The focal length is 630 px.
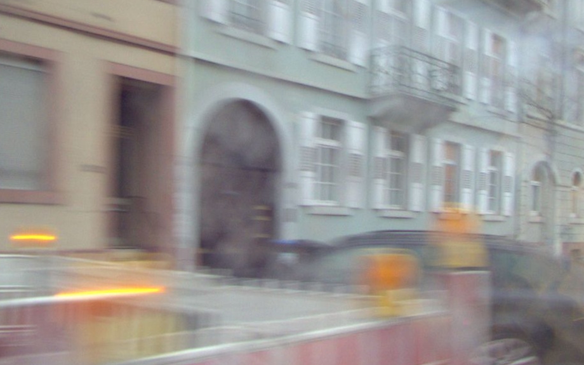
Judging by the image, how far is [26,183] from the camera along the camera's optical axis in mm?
9400

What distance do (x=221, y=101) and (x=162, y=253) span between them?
3.15 meters

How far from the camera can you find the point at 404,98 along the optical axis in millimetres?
15942

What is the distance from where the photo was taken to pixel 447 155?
18820 mm

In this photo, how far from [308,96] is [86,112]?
553 cm

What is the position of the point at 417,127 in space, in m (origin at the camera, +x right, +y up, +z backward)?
(3.28, 1.39, -17.32)

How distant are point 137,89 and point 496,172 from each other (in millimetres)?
12848

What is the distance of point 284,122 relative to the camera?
13480 millimetres

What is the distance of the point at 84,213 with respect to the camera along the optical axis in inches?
392

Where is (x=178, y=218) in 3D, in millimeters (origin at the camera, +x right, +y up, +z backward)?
(-2083, -638, -11367)

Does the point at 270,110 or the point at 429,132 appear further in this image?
the point at 429,132

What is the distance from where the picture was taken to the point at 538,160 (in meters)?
23.0

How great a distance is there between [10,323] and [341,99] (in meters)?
9.90

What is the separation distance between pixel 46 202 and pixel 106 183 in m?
1.13

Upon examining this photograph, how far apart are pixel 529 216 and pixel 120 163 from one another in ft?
52.5

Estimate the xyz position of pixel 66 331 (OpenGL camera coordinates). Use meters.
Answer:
(-2.70, -1.71, -7.24)

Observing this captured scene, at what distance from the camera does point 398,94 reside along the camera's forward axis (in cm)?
1530

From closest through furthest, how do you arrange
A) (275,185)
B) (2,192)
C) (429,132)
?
(2,192) < (275,185) < (429,132)

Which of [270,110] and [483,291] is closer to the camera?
[483,291]

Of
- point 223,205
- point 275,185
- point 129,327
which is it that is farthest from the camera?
point 275,185

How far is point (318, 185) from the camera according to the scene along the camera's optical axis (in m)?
14.4

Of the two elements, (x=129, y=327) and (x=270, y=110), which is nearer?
(x=129, y=327)

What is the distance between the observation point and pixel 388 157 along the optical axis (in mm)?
16213
